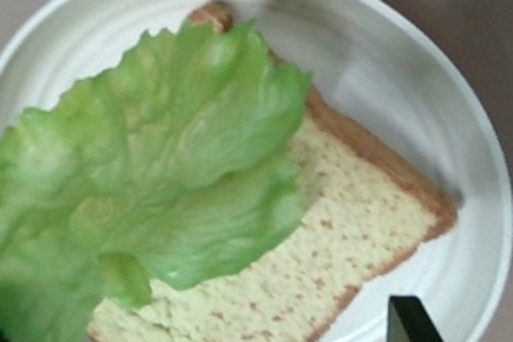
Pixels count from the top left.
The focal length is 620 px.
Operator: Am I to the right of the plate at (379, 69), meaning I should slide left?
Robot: no
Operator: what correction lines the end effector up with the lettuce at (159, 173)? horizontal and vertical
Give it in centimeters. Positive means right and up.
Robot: (-1.1, 4.2)
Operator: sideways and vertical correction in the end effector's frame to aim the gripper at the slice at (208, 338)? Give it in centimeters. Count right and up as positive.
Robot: (-0.6, -5.1)
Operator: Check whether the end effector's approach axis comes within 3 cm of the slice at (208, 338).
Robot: no
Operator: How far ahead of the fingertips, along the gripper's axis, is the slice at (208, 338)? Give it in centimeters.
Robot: 7.8
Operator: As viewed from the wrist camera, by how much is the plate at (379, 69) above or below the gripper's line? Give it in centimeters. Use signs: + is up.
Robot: 5.9
